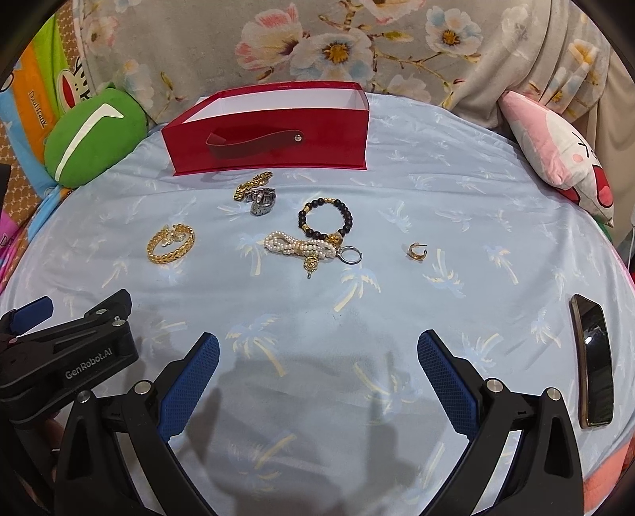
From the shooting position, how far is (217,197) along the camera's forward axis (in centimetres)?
28.7

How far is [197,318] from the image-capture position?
7.14 inches

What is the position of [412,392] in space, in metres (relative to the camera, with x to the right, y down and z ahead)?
(0.063, 0.085, 0.142)

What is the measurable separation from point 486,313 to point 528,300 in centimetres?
6.6

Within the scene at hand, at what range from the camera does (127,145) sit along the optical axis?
47.5 centimetres

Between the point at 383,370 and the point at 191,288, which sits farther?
the point at 191,288

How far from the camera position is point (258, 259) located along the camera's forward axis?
22.3 cm

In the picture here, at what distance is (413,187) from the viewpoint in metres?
0.307

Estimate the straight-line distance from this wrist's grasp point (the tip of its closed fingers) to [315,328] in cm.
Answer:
4.9

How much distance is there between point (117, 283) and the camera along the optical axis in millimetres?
204

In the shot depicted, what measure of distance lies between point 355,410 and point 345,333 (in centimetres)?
5.7

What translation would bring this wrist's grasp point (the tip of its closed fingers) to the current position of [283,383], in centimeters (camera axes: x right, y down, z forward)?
(-2.5, 4.1, 2.1)

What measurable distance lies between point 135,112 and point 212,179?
0.525 metres

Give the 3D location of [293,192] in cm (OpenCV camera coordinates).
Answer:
(-3.2, -9.1, 28.9)

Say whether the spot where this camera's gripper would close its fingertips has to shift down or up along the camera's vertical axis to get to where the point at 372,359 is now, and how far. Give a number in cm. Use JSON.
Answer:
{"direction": "down", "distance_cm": 2.8}

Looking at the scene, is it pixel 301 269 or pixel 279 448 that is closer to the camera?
pixel 279 448

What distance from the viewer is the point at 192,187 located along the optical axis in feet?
1.048

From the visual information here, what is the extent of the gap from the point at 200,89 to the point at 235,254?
616 mm

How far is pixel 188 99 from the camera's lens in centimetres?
51.3

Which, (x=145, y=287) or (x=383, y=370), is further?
(x=145, y=287)

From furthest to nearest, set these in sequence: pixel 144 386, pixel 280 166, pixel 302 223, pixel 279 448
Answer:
pixel 280 166
pixel 302 223
pixel 279 448
pixel 144 386

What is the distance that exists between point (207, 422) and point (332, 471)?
86 millimetres

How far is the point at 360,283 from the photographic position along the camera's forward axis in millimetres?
204

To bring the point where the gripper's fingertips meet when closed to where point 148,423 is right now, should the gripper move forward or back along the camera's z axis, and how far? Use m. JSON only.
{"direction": "back", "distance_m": 0.082}

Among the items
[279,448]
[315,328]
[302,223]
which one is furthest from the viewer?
[302,223]

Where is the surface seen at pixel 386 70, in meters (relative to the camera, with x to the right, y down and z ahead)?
(0.179, -0.524, 0.482)

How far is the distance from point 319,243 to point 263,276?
2.32 inches
